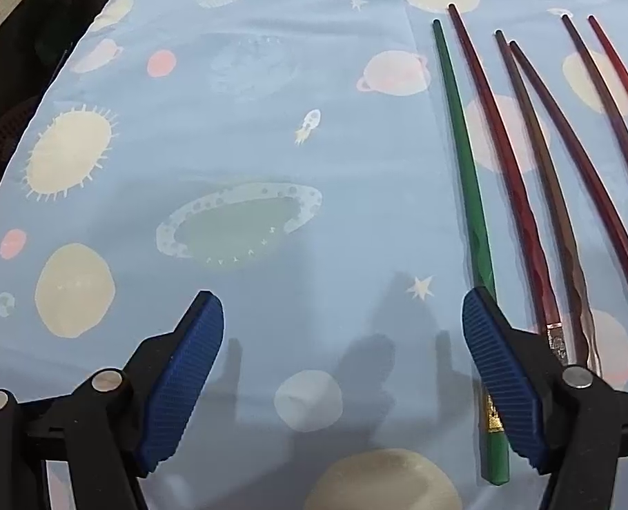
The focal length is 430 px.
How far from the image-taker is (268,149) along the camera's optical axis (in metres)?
0.196

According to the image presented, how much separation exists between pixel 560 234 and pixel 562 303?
0.099ft

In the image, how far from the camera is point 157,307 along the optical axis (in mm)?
172

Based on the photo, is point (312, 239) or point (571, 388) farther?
point (312, 239)

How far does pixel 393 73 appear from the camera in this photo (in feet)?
0.676

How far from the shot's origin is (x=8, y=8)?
22.3 cm

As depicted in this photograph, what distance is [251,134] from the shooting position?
20.1 centimetres

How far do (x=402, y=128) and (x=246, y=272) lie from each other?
0.098 m

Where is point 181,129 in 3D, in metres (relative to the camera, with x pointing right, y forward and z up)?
(-0.071, 0.209, 0.064)

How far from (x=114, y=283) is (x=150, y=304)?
0.023 metres

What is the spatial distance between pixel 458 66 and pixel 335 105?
0.072 metres

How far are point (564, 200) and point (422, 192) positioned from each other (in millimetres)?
65

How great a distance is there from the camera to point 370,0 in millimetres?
235

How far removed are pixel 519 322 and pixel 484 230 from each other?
41mm

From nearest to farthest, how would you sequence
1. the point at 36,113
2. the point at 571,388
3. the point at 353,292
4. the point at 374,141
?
the point at 571,388
the point at 353,292
the point at 374,141
the point at 36,113

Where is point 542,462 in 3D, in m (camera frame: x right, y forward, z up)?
(0.041, 0.065, -0.041)

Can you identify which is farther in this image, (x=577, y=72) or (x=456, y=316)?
(x=577, y=72)

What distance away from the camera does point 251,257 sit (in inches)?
6.91

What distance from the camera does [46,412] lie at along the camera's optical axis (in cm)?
7.3

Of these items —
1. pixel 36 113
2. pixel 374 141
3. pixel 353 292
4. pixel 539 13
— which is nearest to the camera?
pixel 353 292

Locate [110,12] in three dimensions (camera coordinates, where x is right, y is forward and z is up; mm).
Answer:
(-171, 275, 188)

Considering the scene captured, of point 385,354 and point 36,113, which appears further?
point 36,113

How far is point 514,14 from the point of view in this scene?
0.216 m
